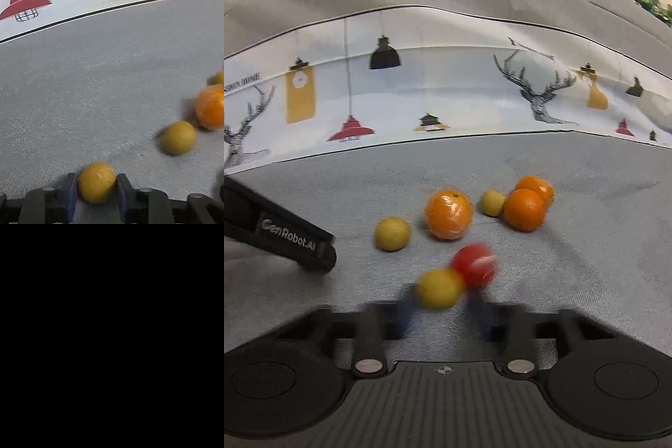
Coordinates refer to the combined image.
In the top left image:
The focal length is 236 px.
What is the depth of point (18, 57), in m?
0.25
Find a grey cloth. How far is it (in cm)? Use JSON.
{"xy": [10, 114], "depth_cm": 20.5}
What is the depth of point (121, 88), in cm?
22.3
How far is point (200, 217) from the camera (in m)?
0.07
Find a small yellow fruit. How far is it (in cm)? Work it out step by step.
Position in the image: (96, 185)
Edge pixels: (94, 203), (98, 161)
Apparent size = √((98 − 94)² + (203 − 161)²) = 42 px
Physical size ≈ 2.8 cm
Depth = focal length × physical size / apparent size = 236 × 2.8 / 42 = 15.7 cm
